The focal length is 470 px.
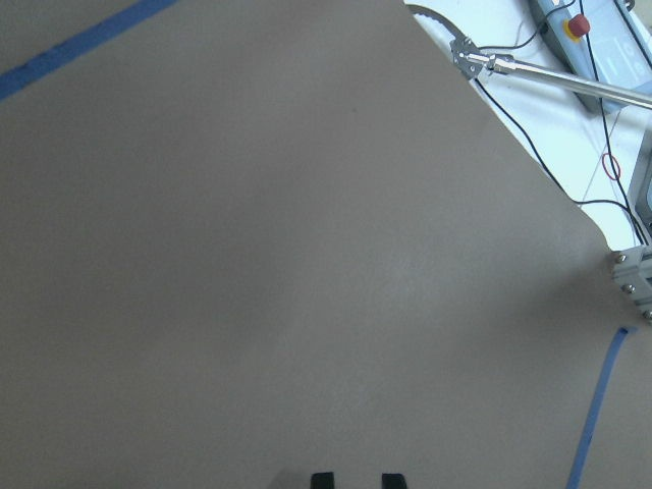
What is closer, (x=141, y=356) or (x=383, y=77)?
(x=141, y=356)

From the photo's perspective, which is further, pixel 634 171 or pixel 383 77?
pixel 634 171

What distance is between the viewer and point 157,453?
0.204m

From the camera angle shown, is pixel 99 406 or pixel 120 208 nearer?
pixel 99 406

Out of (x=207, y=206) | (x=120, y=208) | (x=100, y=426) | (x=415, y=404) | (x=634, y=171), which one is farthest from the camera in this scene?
(x=634, y=171)

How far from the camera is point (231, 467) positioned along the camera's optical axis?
0.217 meters

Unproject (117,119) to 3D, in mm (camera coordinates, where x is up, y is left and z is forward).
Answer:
(64, 105, 237)

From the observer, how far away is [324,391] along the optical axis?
9.85 inches

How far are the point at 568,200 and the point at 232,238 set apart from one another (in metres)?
0.303

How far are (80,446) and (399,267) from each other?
0.193m

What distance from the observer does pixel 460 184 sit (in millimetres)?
347

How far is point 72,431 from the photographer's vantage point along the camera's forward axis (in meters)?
0.192

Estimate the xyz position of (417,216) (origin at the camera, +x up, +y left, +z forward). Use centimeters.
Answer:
(2.1, -6.1, 31.8)

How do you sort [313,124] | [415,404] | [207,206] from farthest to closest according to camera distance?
[313,124] → [415,404] → [207,206]

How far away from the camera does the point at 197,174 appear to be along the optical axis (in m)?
0.250

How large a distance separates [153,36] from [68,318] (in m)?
0.158

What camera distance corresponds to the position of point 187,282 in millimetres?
231

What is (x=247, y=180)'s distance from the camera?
0.863ft

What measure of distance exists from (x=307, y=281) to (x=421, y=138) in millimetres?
148

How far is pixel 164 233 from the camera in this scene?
0.233m

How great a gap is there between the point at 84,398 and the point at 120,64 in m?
0.166

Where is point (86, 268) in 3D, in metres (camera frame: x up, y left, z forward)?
(-0.009, 0.107, 0.211)

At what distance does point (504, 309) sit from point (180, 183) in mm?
232
